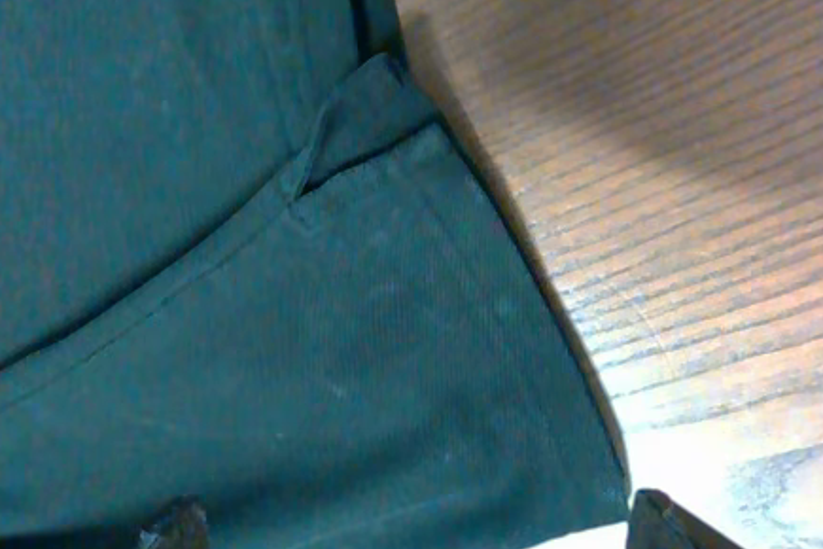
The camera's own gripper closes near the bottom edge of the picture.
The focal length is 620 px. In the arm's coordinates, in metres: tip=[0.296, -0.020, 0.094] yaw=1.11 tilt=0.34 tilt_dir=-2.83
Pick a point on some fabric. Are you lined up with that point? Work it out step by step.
Fabric: at (176, 290)
Spot straight below the gripper: (493, 368)
Offset right in the picture ≈ -0.111 m
Offset up in the picture ≈ 0.021 m
Picture right, in the arm's axes = (cos(yaw), sin(yaw)) = (cos(1.11), sin(1.11)) = (0.445, 0.896)
Picture up, in the arm's axes = (-sin(yaw), cos(yaw)) = (-0.896, 0.445)
Move = offset right × picture right + offset up × picture up = -0.111 × (0.445, 0.896) + 0.021 × (-0.896, 0.445) = (-0.068, -0.090) m
Target = tip + move = (0.296, -0.020) + (-0.068, -0.090) = (0.228, -0.110) m
Length of the move = √((-0.068)² + (-0.090)²) = 0.113 m
Lined up (within 0.02 m)? 0.113 ≥ 0.02, so no
